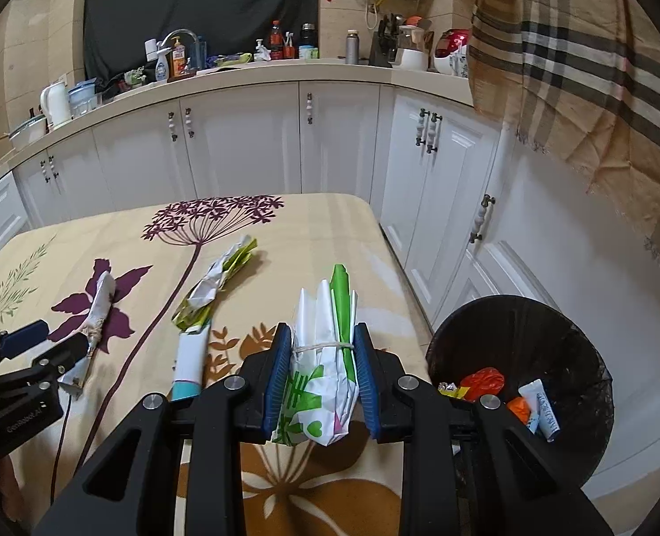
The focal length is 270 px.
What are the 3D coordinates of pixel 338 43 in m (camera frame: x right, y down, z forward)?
(0.053, -1.175, 1.068)

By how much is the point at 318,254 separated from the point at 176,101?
93.3cm

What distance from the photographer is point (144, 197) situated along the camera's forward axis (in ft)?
3.090

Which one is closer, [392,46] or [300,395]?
[300,395]

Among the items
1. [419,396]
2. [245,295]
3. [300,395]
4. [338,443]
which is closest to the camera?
[419,396]

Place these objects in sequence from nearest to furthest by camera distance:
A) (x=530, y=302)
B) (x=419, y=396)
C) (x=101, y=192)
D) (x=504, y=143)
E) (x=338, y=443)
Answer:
(x=419, y=396)
(x=338, y=443)
(x=530, y=302)
(x=504, y=143)
(x=101, y=192)

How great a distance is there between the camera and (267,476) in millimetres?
106

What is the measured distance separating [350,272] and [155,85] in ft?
5.116

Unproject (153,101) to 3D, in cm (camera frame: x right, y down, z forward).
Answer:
(-62.9, -59.8, 69.0)

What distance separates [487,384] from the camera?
0.281 meters

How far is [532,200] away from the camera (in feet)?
1.218

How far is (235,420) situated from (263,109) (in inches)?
39.15

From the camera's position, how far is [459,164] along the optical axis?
0.576m

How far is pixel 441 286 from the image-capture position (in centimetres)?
74.0

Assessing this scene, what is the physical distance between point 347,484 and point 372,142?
1.066m

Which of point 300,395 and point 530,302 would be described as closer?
point 300,395

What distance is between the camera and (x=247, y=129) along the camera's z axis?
2.845 feet

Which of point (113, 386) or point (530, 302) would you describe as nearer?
point (113, 386)

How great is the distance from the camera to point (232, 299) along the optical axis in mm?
196

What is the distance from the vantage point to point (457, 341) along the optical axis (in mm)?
301

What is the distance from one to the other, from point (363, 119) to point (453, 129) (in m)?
0.438

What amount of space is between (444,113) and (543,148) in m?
0.392

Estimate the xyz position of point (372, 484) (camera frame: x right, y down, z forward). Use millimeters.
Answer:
(22, 109, 104)
